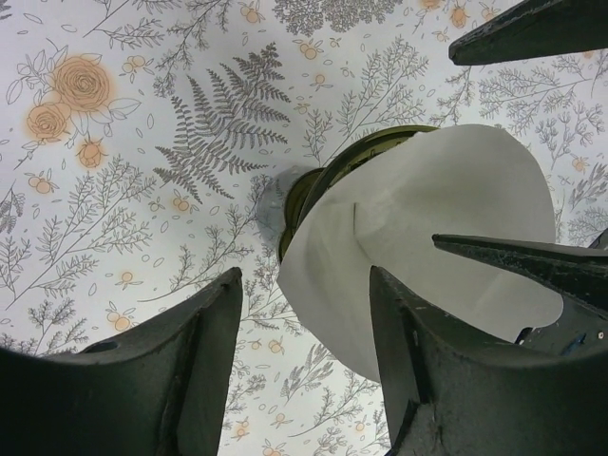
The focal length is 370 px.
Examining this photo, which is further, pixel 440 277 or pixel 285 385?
pixel 285 385

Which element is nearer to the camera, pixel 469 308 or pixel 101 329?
pixel 469 308

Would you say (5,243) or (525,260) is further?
(5,243)

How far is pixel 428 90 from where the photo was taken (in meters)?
0.377

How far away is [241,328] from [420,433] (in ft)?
0.939

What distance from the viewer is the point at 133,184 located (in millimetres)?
316

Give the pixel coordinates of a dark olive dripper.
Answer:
(306, 190)

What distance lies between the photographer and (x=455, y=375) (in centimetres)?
6.4

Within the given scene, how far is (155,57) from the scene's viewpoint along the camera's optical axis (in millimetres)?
310

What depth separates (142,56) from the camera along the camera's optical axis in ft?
1.010

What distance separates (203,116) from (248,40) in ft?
0.258

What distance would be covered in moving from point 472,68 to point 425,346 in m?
0.391

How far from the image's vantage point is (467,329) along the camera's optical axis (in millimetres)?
86

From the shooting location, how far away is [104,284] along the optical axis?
0.318 m

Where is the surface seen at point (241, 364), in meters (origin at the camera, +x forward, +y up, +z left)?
(0.356, -0.130, 0.065)

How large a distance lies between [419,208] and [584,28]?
0.087 meters

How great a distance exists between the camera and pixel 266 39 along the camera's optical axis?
1.089ft

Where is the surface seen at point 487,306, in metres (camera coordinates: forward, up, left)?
(0.152, -0.032, -0.073)
